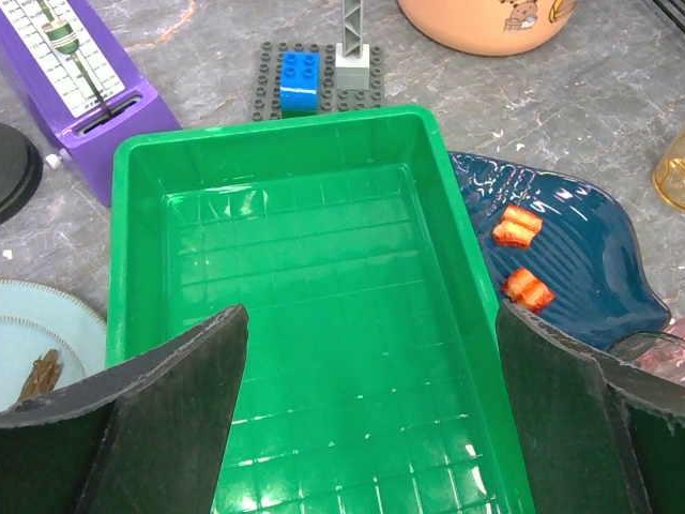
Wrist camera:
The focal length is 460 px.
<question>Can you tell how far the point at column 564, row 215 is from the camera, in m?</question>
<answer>0.378 m.</answer>
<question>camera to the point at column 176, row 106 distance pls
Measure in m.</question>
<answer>0.455 m.</answer>
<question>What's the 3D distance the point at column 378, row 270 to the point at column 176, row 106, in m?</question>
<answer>0.258 m.</answer>
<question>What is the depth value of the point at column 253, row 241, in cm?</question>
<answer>38.6 cm.</answer>
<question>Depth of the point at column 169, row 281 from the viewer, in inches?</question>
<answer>14.5 in.</answer>
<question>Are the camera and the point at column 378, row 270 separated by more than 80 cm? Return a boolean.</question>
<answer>False</answer>
